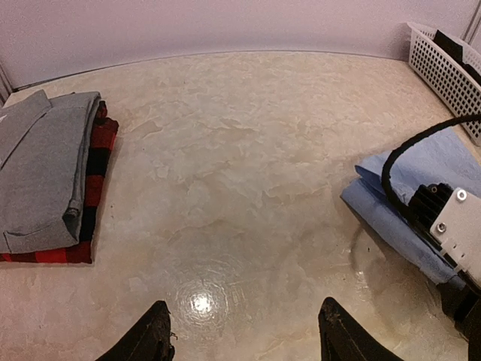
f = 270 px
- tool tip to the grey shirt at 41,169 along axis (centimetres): 14.7
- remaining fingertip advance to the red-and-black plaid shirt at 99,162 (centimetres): 18.9
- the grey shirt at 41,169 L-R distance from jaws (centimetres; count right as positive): -21.1
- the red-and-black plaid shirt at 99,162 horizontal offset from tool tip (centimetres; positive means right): -15.9
